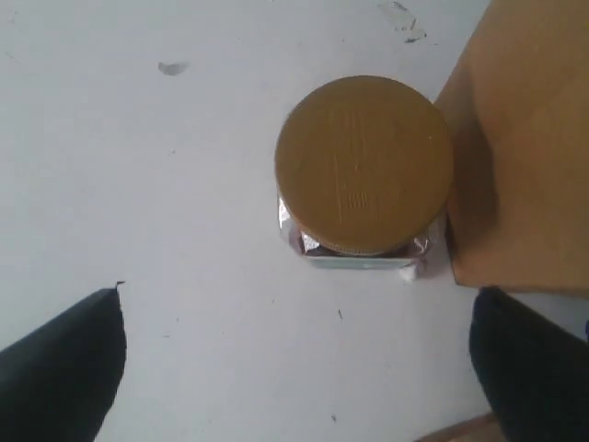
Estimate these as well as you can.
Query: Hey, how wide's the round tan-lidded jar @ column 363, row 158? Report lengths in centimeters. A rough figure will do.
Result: 9 centimeters or so.
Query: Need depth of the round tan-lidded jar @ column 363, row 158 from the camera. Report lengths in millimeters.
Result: About 241 millimeters from the camera.
